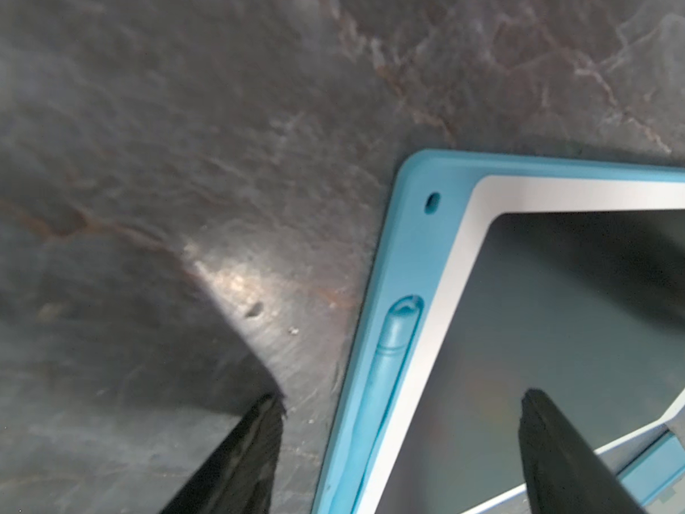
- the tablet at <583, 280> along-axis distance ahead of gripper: 3.4 cm.
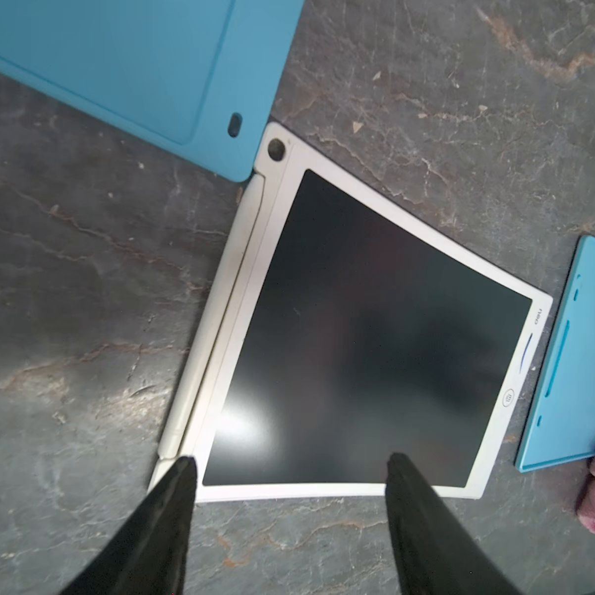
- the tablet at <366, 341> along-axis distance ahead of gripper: 8.8 cm.
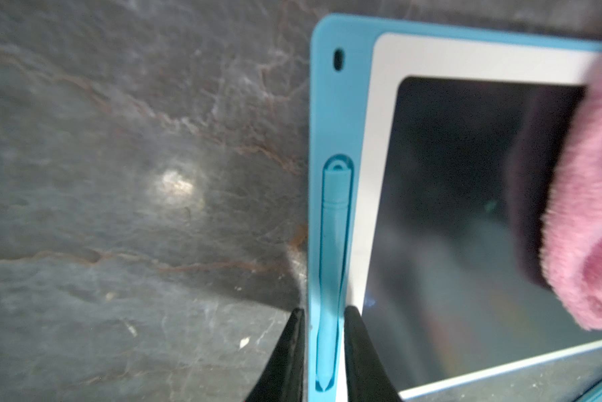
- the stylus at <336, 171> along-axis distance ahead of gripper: 0.7 cm.
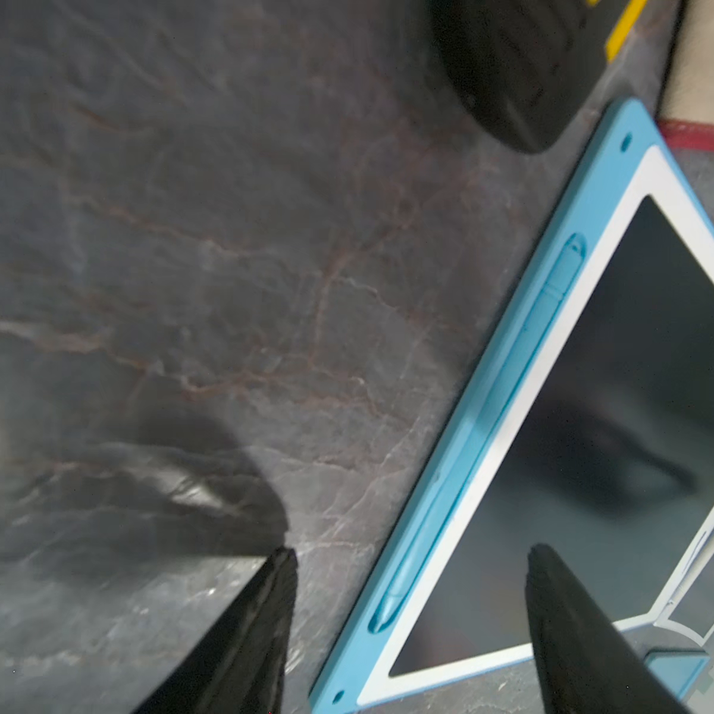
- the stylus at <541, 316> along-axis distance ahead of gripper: 3.9 cm.
